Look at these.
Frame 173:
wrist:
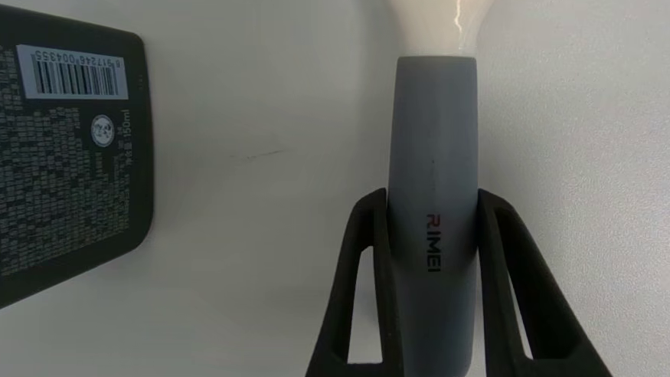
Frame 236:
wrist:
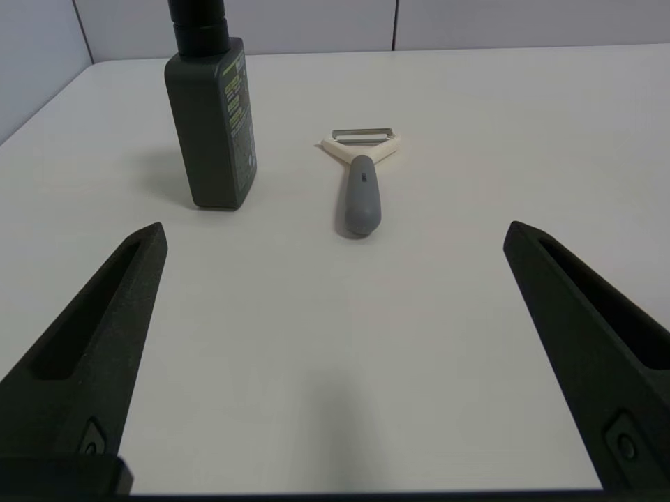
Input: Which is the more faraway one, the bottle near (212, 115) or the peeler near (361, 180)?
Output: I'd go with the peeler.
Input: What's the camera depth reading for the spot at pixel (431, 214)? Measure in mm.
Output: It's roughly 322 millimeters from the lens.
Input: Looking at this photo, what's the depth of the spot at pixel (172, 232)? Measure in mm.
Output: It's roughly 307 millimeters from the lens.
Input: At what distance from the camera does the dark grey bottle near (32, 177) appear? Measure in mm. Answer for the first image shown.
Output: Depth: 116 millimeters.
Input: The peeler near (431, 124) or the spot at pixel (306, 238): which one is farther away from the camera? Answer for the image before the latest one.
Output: I'd go with the spot at pixel (306, 238).
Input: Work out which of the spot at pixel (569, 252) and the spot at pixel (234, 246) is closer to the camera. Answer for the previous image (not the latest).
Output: It's the spot at pixel (569, 252).
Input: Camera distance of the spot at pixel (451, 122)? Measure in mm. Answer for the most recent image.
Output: Somewhere near 434 millimeters.
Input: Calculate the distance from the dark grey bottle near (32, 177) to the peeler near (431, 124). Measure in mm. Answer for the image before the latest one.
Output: Roughly 87 millimeters.
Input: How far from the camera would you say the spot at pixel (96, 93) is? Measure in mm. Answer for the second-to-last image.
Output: I'd say 133 millimeters.
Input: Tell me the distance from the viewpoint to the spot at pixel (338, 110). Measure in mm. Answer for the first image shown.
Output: About 144 millimeters.
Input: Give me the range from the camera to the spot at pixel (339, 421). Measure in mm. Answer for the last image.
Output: It's 203 millimeters away.
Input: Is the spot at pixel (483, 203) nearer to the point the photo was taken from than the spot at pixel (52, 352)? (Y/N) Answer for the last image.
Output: N.
